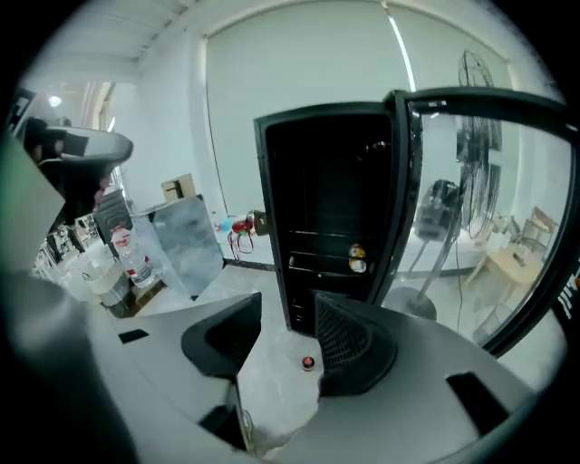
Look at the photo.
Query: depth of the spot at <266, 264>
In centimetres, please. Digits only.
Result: 126.5
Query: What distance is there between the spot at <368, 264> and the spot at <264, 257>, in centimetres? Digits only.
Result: 97.0
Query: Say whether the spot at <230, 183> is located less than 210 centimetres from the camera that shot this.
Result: yes
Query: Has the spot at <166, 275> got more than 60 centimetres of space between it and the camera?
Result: yes
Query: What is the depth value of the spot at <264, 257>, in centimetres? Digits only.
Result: 123.8
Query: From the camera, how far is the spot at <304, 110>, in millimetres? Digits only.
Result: 265
